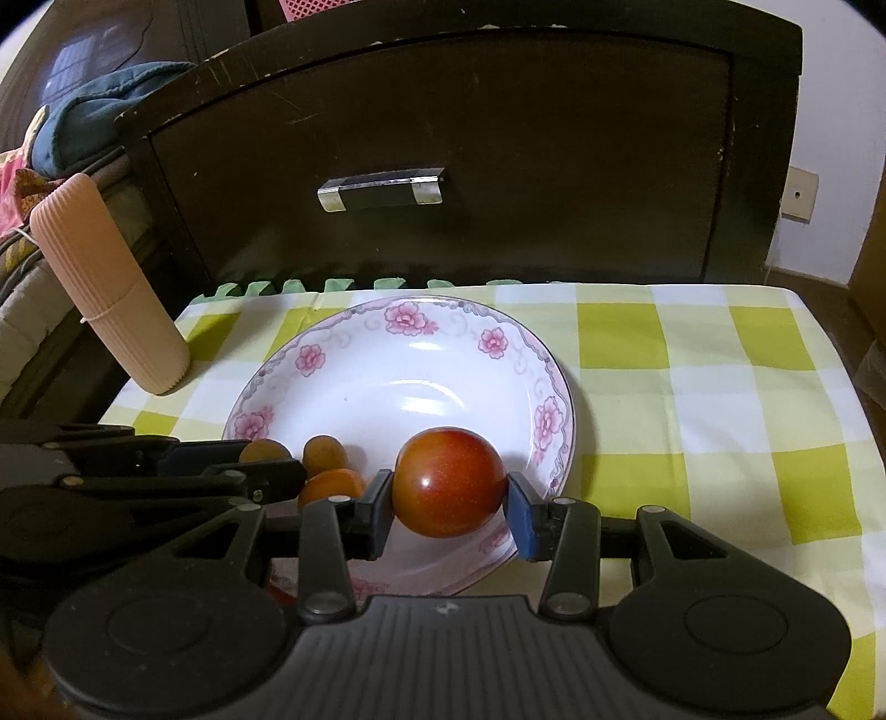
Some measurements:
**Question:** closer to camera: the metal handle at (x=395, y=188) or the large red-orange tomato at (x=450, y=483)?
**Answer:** the large red-orange tomato

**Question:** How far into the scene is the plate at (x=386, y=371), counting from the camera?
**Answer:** 9.7 inches

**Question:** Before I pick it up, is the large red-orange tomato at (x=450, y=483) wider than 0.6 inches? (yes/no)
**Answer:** yes

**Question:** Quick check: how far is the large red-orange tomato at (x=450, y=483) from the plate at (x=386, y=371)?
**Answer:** 5.4 inches

